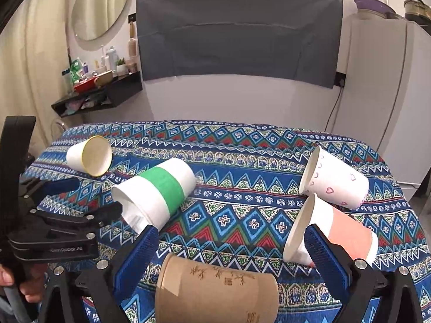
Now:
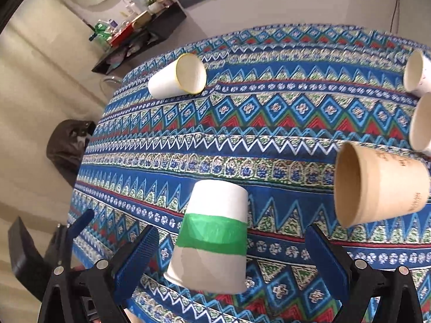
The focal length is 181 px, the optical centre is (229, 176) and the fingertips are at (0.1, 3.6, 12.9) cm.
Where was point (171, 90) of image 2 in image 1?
[79, 166]
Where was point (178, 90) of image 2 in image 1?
[83, 169]
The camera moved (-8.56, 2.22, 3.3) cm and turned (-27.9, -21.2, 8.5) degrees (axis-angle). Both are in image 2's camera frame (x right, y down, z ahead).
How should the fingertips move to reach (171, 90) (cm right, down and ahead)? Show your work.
In image 1: (79, 166)
Lens distortion: too large to triangulate
Depth ≈ 25.9 cm
Right of the camera ≈ -9.4 cm
Down from the camera ≈ -13.9 cm
Offset = (right, down, depth) − fingertips = (-9.4, -13.9, 25.9) − (0.1, 3.6, 12.9) = (-9.5, -17.5, 13.0) cm
If I closed now, would that point be between the fingertips? no
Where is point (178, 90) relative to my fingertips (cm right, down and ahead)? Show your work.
In image 1: (83, 169)
Lens distortion: too large to triangulate
Depth ≈ 25.4 cm
Right of the camera ≈ -8.0 cm
Down from the camera ≈ -13.5 cm
Offset = (right, down, depth) − fingertips = (-8.0, -13.5, 25.4) − (0.1, 3.6, 12.9) = (-8.1, -17.1, 12.5) cm
If I closed now, would that point be between the fingertips? no
